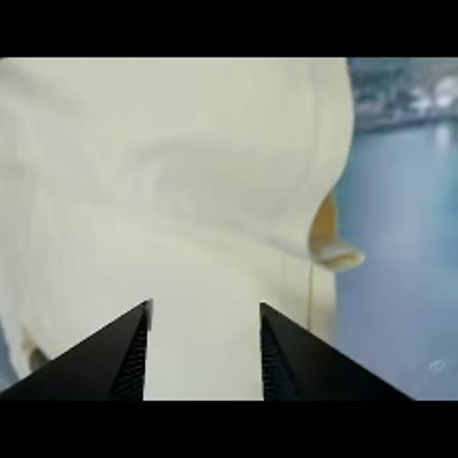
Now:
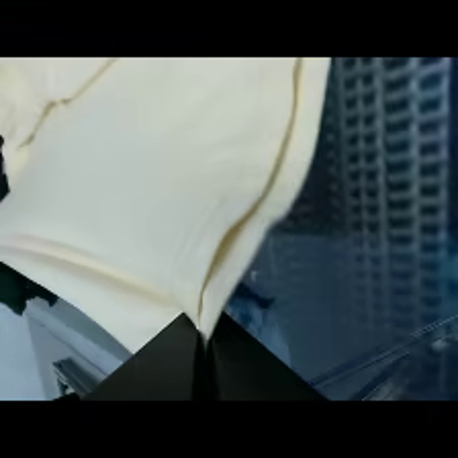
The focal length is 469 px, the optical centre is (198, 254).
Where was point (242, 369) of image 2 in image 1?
on the gripper
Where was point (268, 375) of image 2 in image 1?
on the gripper
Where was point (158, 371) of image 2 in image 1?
on the gripper
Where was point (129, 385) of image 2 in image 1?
on the gripper
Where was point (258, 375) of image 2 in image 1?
on the gripper
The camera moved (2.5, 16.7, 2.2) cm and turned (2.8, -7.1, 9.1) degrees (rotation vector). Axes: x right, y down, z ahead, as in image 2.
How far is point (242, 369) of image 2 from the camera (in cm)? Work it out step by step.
Match in image 1: it moves with the camera, so can't triangulate
Depth by eye ~ 14.2 cm
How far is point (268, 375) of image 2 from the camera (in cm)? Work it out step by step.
Match in image 1: it moves with the camera, so can't triangulate
Depth by eye ~ 13.8 cm
